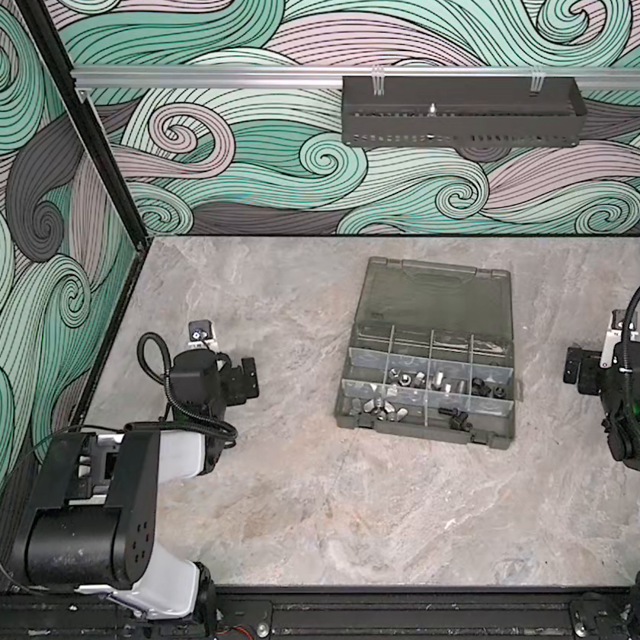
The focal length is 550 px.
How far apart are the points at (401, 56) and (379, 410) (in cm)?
61.4
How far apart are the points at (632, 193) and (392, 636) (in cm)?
97.1
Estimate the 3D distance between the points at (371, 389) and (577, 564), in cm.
41.3
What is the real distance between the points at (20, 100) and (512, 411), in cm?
93.5
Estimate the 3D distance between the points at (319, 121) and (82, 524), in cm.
80.5
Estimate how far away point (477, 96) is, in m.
0.970
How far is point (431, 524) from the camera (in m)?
0.848
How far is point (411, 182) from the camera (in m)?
1.172
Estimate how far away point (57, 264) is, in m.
0.965
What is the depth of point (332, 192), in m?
1.178
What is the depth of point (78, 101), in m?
0.988
